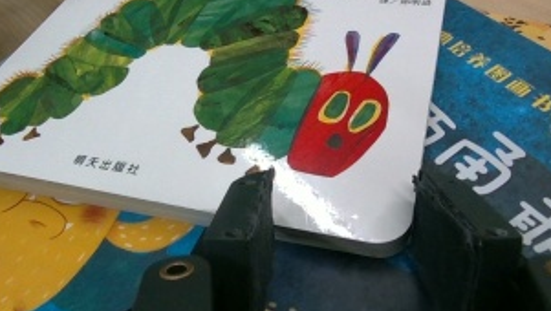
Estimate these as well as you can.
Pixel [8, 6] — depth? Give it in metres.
The camera is 0.333 metres from pixel [8, 6].
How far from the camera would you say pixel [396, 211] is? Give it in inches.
Estimated at 3.5 inches.
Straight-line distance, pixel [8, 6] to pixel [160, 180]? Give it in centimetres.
It comes to 30.7 centimetres.
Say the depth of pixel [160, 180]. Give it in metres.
About 0.111 metres from the camera.
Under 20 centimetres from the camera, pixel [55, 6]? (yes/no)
no
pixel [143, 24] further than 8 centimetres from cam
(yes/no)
yes
